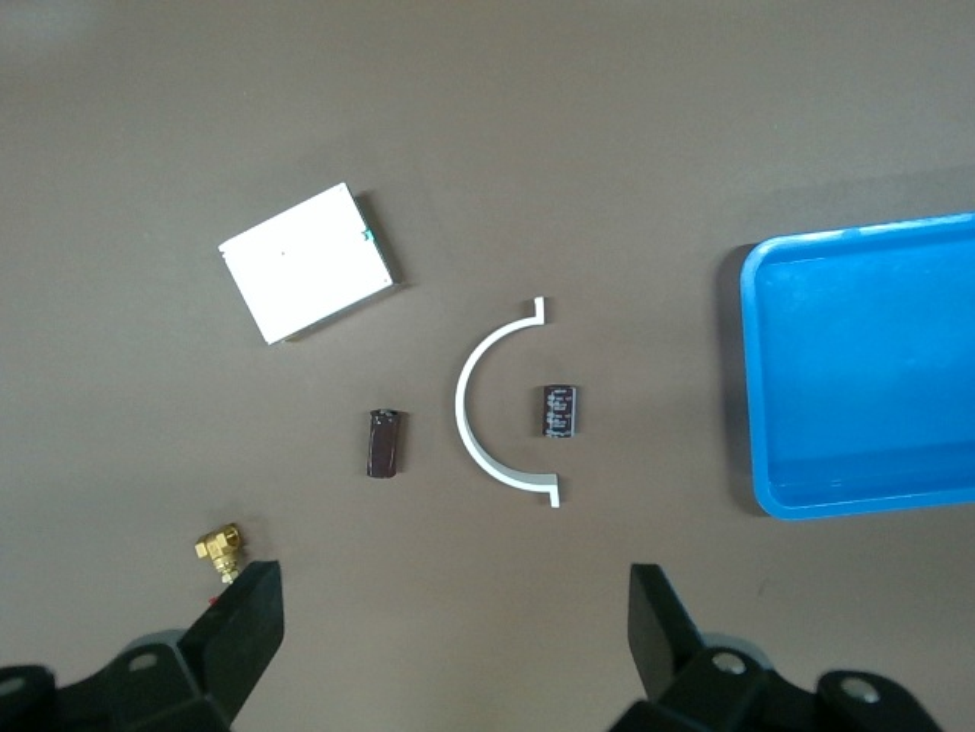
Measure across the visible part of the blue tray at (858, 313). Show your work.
Real size ≈ 25.7 cm
Edge pixels: (856, 230), (873, 511)
Apparent size = √((873 − 856)² + (511 − 230)²) = 282 px
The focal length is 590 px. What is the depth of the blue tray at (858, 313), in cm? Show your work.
Depth = focal length × real size ÷ apparent size = 590 × 25.7 ÷ 282 = 53.8 cm
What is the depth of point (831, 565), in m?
0.586
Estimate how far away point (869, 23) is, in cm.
52.1
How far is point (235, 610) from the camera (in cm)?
12.5
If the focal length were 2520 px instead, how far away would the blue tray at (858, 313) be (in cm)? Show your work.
Depth = focal length × real size ÷ apparent size = 2520 × 25.7 ÷ 282 = 229.7 cm
